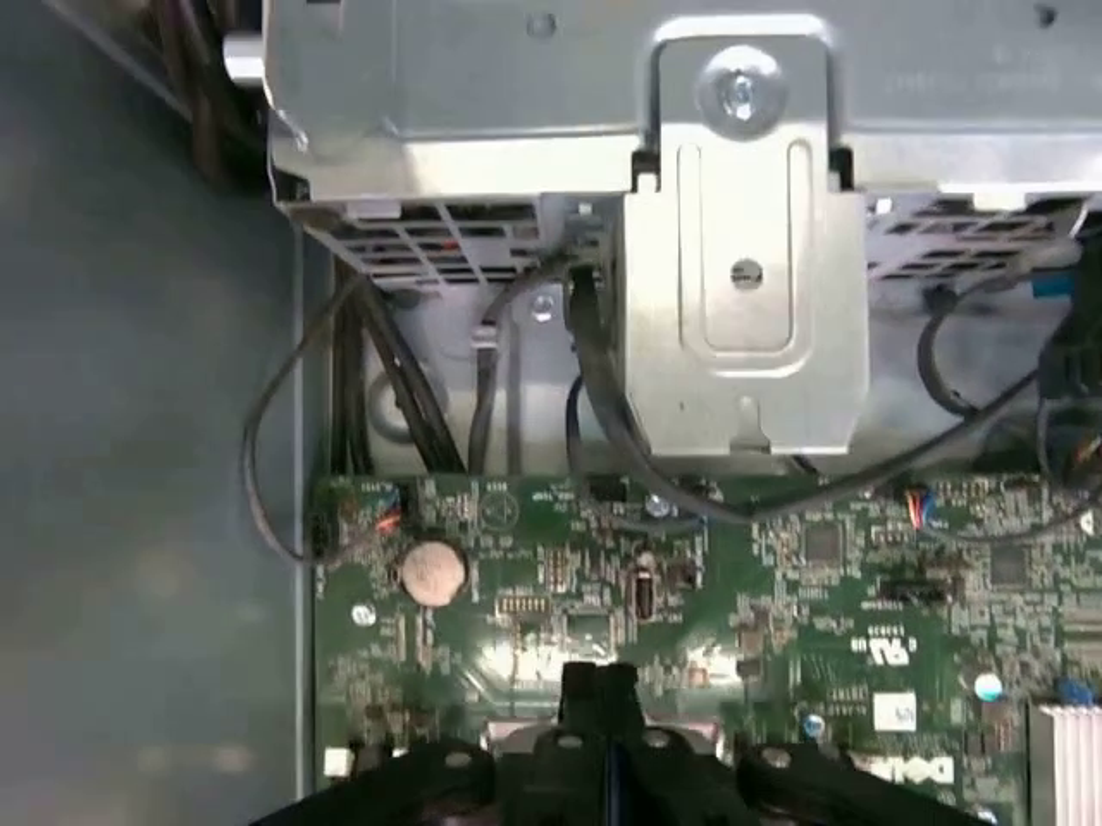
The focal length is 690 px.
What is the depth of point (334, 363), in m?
0.235
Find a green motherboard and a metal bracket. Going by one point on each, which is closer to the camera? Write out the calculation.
Green motherboard: at (835, 627), depth ≈ 21.4 cm
Metal bracket: at (744, 305), depth ≈ 13.5 cm
Compare the depths: 13.5 < 21.4
Closer: metal bracket
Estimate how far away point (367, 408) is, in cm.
23.6
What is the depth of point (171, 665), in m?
0.146
